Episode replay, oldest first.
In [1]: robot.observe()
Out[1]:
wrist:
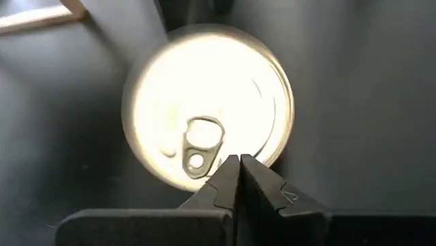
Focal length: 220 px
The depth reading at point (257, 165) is 0.091 meters.
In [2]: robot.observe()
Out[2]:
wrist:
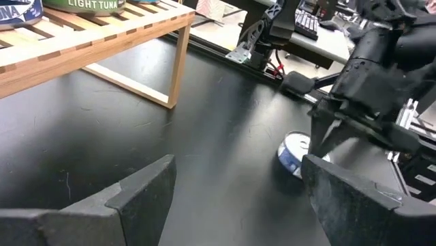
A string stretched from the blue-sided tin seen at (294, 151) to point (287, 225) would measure 0.110 meters.
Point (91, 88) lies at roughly 0.384 meters from the camera.
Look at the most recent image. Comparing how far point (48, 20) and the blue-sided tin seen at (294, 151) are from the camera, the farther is the blue-sided tin seen at (294, 151).
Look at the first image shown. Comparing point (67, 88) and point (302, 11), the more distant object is point (67, 88).
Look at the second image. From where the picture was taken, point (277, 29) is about 0.518 meters away.
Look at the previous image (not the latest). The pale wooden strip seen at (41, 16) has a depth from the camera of 0.295 meters.
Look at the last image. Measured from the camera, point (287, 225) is 0.285 meters away.
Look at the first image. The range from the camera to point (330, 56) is 0.164 meters.
